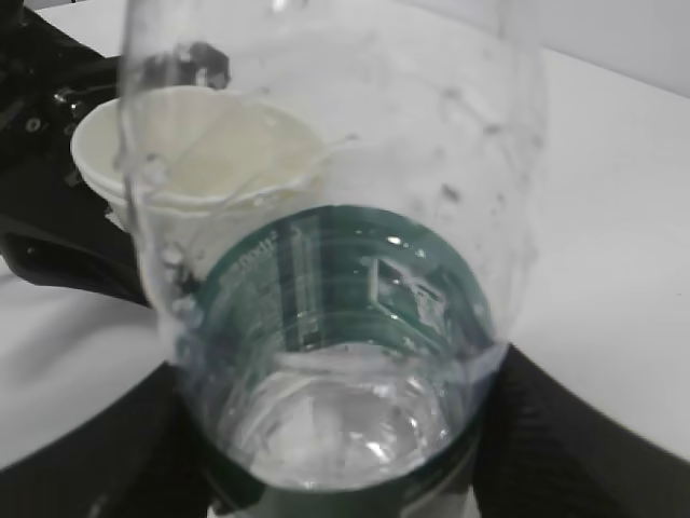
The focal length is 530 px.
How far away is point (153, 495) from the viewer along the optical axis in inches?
2.84

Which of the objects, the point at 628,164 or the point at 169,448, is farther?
the point at 628,164

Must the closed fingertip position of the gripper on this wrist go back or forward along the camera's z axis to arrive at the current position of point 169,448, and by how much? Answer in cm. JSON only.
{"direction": "back", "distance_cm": 4.2}

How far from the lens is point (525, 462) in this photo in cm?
7.8

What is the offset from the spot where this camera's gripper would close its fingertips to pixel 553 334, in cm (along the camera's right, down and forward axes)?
(8.8, 1.4, 10.3)

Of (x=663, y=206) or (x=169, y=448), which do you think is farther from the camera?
(x=663, y=206)

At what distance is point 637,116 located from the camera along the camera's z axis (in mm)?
389

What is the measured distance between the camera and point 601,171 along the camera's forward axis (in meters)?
0.331

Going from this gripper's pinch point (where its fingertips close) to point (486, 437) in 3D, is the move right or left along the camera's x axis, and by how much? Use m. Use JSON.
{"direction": "right", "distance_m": 0.026}

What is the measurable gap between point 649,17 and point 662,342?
0.289 m

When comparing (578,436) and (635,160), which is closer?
(578,436)

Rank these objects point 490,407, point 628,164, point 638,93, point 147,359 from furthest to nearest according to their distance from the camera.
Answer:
point 638,93 → point 628,164 → point 147,359 → point 490,407

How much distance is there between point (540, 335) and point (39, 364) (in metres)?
0.207

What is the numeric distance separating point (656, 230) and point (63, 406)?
0.289 m

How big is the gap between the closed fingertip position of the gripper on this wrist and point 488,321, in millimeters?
121

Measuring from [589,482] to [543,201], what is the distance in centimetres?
26.1

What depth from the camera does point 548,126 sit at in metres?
0.380

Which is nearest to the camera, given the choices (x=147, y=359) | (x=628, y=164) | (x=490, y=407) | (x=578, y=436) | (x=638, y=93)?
(x=578, y=436)

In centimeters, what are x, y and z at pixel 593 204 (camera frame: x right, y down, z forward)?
(13.9, -2.0, 30.2)

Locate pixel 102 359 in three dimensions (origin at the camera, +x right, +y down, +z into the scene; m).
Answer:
(-0.100, 0.049, 0.217)

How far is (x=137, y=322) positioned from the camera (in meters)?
0.235

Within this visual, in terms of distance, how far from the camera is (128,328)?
231 mm

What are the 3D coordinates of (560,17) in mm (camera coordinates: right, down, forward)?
(181, -189, 455)

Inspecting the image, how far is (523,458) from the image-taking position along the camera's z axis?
0.079m

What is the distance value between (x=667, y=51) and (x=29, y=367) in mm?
454

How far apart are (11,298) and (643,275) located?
0.973 feet

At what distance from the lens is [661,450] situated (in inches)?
2.78
